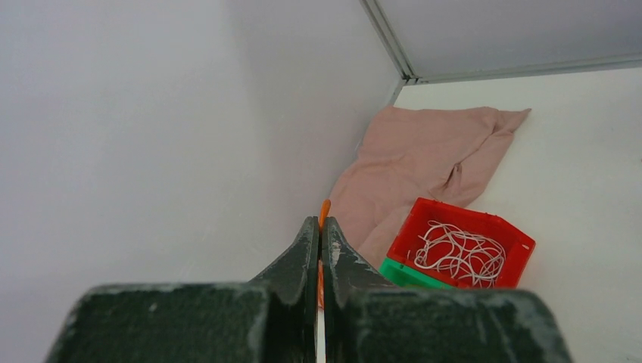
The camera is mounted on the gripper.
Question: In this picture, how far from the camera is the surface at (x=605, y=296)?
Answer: about 16.4 inches

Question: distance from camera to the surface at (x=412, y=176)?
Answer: about 26.9 inches

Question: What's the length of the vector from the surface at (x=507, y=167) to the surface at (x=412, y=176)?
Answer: about 7.0 inches

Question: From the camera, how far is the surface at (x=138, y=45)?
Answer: about 19.2 inches

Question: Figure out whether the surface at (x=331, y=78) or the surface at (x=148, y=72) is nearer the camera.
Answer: the surface at (x=148, y=72)

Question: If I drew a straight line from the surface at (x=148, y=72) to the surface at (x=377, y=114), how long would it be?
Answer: about 20.5 inches

